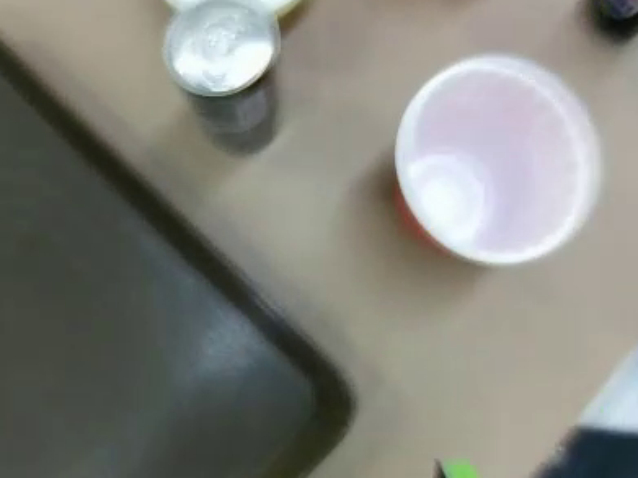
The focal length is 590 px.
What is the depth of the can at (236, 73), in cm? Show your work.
Physical size ≈ 4.8 cm
Edges: (170, 70), (273, 75)
Size in the image = √((273 − 170)² + (75 − 70)²) = 103 px
Distance from the camera = focal length × physical size ÷ size in the image = 590 × 4.8 ÷ 103 = 27.5 cm
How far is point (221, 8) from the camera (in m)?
0.26
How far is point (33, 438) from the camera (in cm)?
36.2
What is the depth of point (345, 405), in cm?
34.0
